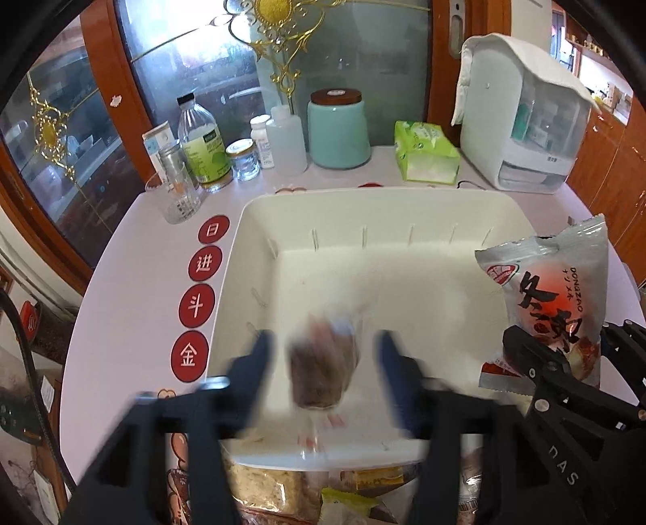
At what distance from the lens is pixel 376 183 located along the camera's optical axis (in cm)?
39.0

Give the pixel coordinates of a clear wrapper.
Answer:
(323,364)

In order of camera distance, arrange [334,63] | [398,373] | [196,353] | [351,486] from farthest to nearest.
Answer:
[334,63]
[196,353]
[351,486]
[398,373]

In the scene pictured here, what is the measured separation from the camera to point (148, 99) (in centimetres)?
32.4

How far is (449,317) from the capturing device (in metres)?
0.246

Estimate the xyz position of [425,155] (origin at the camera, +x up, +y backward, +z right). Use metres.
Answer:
(0.192, -0.345, 0.169)

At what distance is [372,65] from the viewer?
351 mm

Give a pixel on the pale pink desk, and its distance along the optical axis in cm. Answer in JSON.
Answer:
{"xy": [133, 258], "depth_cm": 35.3}

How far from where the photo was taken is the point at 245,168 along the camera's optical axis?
1.379 ft

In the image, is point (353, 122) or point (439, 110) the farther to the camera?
point (439, 110)

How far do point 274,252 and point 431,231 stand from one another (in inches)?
7.81

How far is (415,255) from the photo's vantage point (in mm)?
294

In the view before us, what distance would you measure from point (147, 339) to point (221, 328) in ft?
0.594

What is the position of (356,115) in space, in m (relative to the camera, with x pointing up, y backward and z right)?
(0.256, -0.341, 0.057)

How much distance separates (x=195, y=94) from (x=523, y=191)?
2.254ft

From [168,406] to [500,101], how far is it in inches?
19.56

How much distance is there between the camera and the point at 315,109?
34.0 centimetres

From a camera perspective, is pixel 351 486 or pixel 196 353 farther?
pixel 196 353

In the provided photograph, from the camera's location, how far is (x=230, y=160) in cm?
40.8
